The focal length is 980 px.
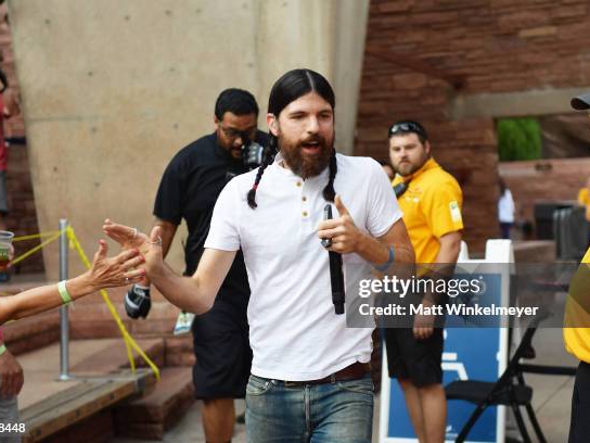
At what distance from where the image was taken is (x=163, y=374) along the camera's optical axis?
291 inches

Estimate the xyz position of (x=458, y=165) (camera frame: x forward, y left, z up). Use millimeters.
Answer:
(13348, -2226, 762)

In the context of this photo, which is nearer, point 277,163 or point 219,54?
point 277,163

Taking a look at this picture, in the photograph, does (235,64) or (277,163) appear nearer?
(277,163)

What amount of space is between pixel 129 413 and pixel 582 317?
389 cm

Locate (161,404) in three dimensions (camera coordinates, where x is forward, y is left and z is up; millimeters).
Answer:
(6430, 883, -1204)

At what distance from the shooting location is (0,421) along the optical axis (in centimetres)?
364

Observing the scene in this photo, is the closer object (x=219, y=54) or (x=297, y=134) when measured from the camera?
(x=297, y=134)

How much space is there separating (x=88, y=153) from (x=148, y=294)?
4.16 meters

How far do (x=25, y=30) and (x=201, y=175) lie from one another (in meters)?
3.61

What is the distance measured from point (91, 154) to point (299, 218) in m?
5.21

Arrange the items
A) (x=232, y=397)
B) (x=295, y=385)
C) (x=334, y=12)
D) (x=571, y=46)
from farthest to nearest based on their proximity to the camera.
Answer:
(x=571, y=46) → (x=334, y=12) → (x=232, y=397) → (x=295, y=385)

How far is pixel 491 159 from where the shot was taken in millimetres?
13219

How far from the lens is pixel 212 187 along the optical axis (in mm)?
5110

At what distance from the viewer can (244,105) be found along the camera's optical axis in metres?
5.04

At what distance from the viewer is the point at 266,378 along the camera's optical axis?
3.12 metres

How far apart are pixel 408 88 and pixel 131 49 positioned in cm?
601

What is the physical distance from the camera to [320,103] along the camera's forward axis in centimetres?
308

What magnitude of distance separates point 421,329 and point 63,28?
432cm

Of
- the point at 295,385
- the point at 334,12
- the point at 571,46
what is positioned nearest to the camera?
the point at 295,385

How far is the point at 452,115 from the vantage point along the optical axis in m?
13.3

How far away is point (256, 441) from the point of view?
124 inches

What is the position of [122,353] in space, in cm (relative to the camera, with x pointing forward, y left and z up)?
(719, 128, -97)
